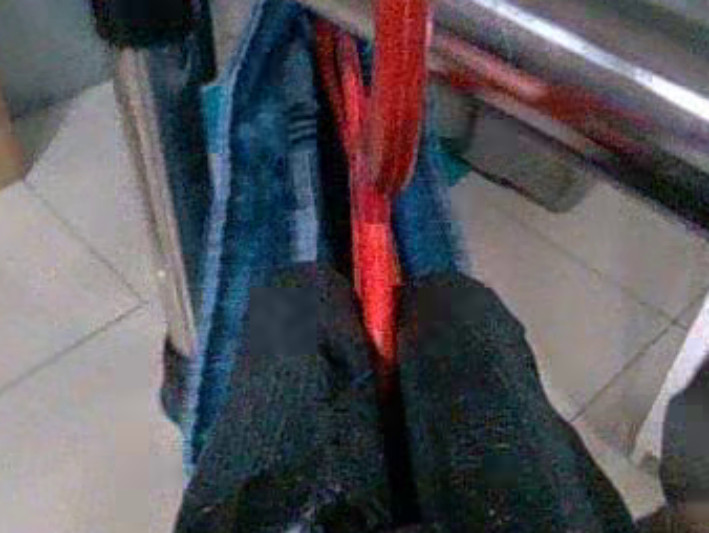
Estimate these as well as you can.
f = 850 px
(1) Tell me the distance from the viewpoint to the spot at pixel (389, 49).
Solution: 8.5 cm
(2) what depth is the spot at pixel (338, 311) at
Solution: 8.3 cm
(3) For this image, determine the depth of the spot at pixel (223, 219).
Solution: 15.7 cm
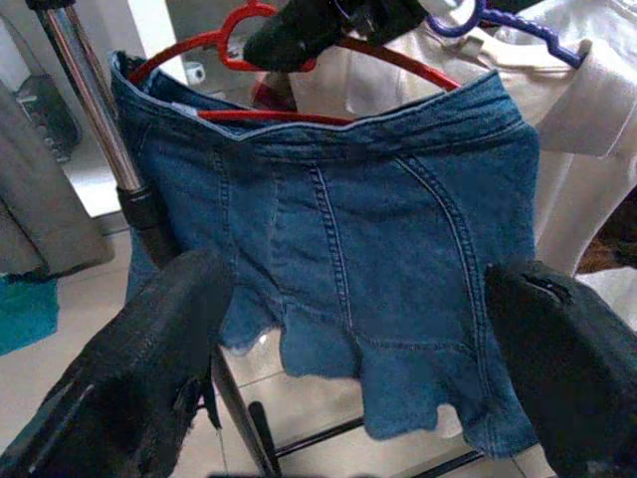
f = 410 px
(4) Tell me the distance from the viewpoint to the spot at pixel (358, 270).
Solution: 31.7 cm
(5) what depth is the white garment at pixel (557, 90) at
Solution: 29.1 cm
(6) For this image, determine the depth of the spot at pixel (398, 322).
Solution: 33.4 cm
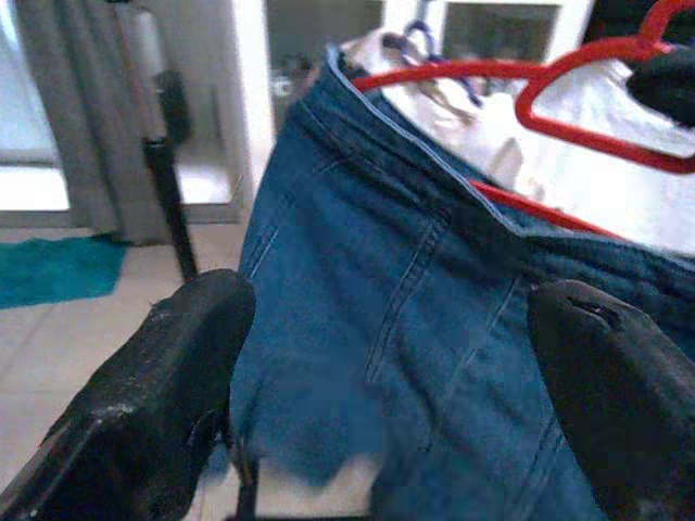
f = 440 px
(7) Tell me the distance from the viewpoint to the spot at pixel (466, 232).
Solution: 22.9 cm
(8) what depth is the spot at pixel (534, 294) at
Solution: 9.8 cm
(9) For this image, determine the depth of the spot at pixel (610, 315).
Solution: 7.6 cm
